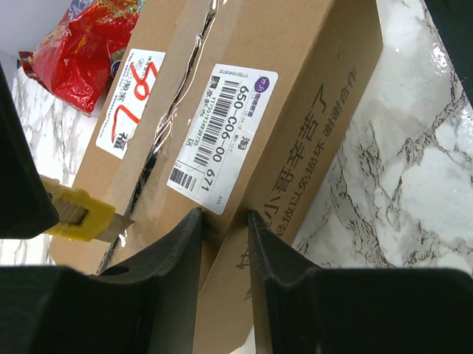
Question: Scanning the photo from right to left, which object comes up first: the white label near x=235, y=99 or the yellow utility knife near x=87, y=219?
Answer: The white label

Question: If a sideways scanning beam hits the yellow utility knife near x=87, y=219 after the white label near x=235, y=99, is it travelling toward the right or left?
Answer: Left

